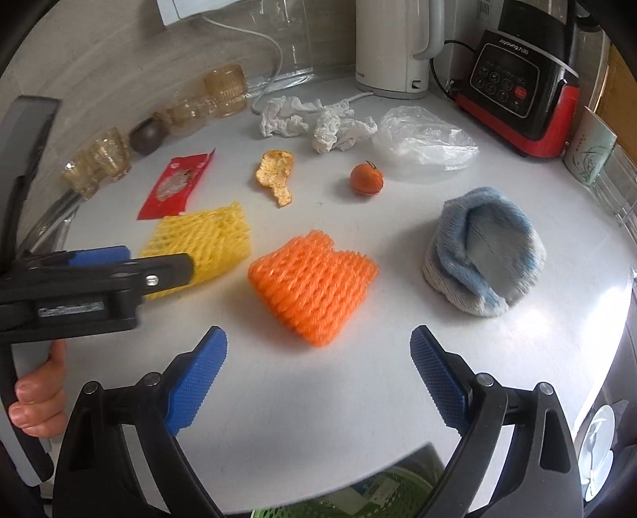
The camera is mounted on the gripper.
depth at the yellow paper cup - yellow paper cup not found
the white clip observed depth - white clip not found
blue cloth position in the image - 482,249
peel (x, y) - 275,175
